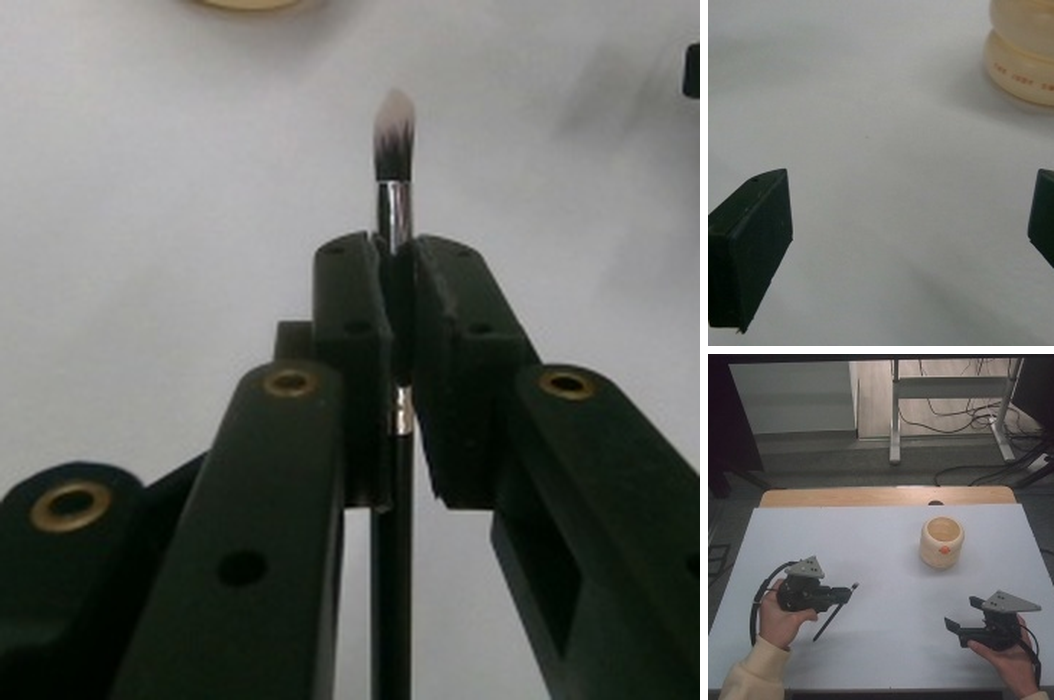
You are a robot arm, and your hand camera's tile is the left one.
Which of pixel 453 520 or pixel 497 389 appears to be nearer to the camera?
pixel 497 389

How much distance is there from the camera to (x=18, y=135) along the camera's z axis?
24.6cm

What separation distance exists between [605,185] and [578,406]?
0.851 feet

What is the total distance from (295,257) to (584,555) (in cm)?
19.8

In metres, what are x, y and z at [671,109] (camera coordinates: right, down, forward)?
(0.175, -0.131, 0.340)

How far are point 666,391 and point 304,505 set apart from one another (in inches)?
9.15

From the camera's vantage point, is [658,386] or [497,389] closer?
[497,389]

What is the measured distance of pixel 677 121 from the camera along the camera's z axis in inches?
13.21

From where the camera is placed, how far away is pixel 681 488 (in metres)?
0.061

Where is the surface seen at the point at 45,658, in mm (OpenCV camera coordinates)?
(-23, 23, 48)

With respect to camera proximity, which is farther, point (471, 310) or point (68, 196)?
point (68, 196)

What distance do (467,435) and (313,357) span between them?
2.4 centimetres

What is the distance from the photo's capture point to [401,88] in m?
0.301

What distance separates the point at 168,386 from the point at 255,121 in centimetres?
12.9

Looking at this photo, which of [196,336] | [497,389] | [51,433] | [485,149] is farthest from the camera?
[485,149]

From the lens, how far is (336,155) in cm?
27.3

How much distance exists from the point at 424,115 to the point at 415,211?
60mm

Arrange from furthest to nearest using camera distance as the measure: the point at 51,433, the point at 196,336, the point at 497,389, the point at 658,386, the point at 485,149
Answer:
the point at 485,149 > the point at 658,386 > the point at 196,336 > the point at 51,433 > the point at 497,389

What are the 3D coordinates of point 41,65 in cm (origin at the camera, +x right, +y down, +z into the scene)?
(-13.0, -12.0, 26.5)

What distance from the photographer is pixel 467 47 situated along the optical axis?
0.326 metres

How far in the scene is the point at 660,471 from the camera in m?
0.064

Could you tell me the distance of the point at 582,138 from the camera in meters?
0.312

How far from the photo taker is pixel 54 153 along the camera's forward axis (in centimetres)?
24.6
